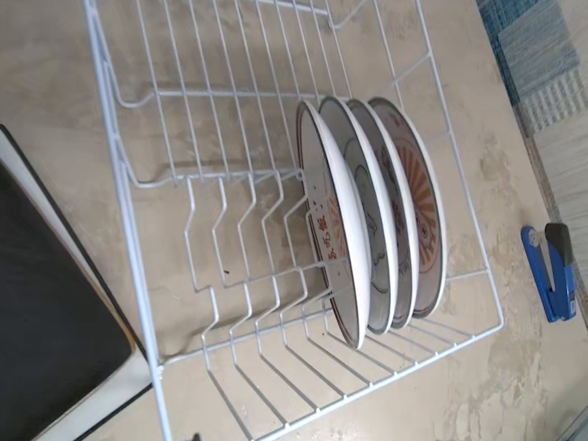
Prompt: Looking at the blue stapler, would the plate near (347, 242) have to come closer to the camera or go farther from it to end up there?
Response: Farther

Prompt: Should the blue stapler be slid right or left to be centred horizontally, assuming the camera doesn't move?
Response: Left

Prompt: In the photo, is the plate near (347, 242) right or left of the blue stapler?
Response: Left

